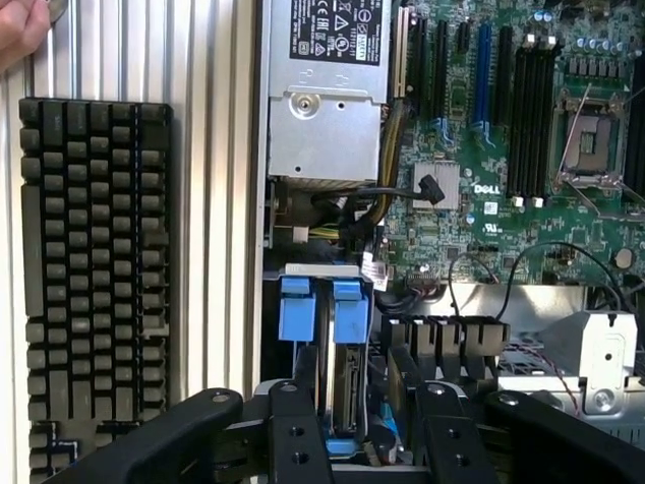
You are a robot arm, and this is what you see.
Can you tell how far the power supply at x=326, y=99 is from the camera, in centimeters? Return JSON.

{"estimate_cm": 22.4}

Depth to the blue rail at x=349, y=314, please. In centimeters, please. Return JSON.

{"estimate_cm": 24.5}

Is the disk at x=342, y=364 more remote from the camera than the spot at pixel x=607, y=418? Return JSON.

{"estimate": false}

